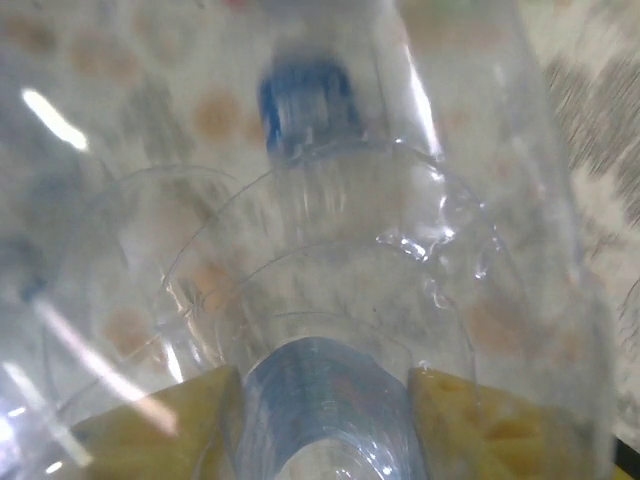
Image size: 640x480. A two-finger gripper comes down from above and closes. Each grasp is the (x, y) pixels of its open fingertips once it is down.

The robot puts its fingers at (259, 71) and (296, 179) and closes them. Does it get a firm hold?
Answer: Yes

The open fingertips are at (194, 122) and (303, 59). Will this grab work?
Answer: No

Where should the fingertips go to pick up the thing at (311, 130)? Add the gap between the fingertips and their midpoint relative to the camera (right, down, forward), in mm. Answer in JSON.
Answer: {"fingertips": [[298, 173], [309, 47]], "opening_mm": 85, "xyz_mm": [-13, -86, 259]}

